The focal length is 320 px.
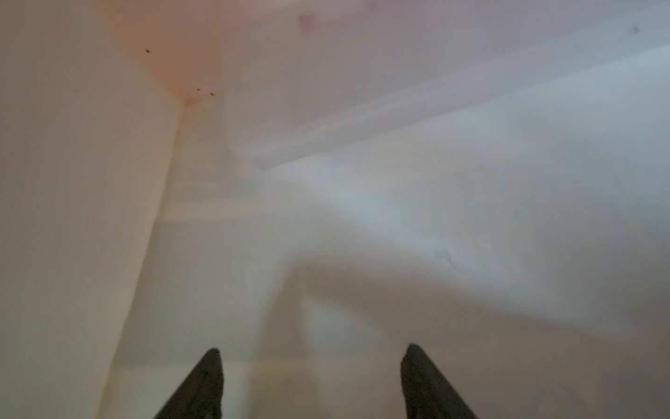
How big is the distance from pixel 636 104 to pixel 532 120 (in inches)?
1.32

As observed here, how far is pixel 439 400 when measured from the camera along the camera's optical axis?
0.253ft

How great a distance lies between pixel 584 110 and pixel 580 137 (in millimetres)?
10

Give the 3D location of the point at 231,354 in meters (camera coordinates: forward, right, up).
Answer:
(0.152, -0.050, -0.063)

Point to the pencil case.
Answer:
(436, 69)

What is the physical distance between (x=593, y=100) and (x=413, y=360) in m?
0.11

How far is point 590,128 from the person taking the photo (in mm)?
123

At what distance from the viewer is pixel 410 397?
0.289 ft

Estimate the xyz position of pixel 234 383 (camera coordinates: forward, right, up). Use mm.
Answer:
(148, -47, -74)

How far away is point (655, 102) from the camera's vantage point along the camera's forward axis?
119mm

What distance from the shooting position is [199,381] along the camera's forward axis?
79 mm

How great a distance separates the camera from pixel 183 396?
2.89 inches

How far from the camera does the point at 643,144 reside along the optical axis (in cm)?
11.8

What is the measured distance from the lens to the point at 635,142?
4.68 inches
